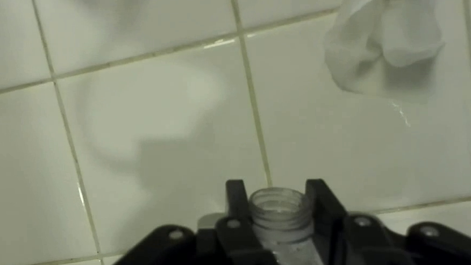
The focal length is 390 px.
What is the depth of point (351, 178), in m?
0.216
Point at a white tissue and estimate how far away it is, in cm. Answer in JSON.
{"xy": [384, 29], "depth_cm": 20.2}
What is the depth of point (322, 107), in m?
0.212
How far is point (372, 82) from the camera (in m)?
0.207
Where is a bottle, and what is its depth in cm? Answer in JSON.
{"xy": [279, 205], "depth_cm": 16.4}
